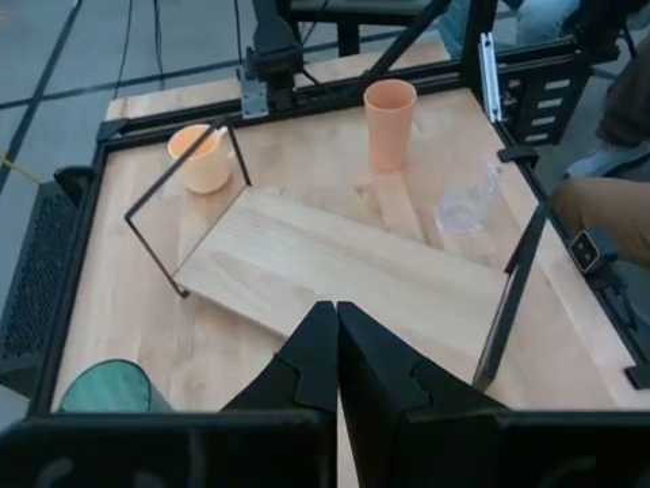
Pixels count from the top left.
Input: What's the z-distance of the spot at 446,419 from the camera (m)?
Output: 0.049 m
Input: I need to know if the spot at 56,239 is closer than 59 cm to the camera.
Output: no
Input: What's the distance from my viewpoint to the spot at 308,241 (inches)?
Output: 24.2 in
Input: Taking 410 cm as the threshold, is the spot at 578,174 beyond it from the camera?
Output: no
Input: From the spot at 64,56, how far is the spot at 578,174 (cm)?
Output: 313.3 cm
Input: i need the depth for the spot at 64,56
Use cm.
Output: 284.8 cm
